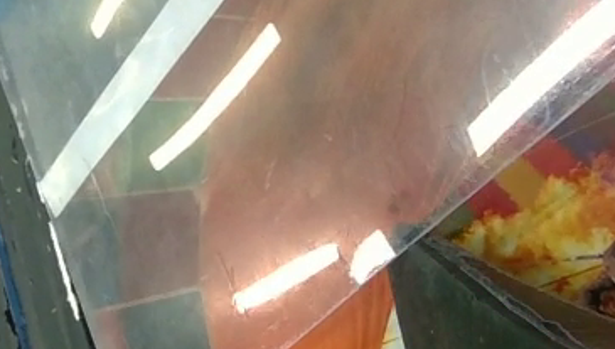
Prompt: What's the range from the camera to the point at (317, 144) in mm? A rough figure will do. Just the number.
Response: 181

Prompt: What's the range from the camera to the point at (165, 348) in mm? A rough figure will do. Just the number.
Response: 238

Prompt: What's the range from the camera to the point at (450, 155) in mm? A rough figure will do. Just the number.
Response: 155

Prompt: What's the range from the camera to the point at (578, 88) in mm? A rough figure will do. Just the number.
Response: 136

Prompt: What's the range from the camera to the point at (383, 285) in mm? A rough figure will do. Just the number.
Response: 171

Prompt: What's the range from the camera to the point at (386, 117) in mm? A rough figure will do. Just the number.
Response: 166

Prompt: Guess how far the point at (438, 162) is from the lens. Give it in mm. A rough figure will do. Just the number.
Response: 157

Prompt: How long would a straight line from the point at (450, 155) to the point at (383, 285) be in mm? A rough figure will do. Just the number.
Response: 35

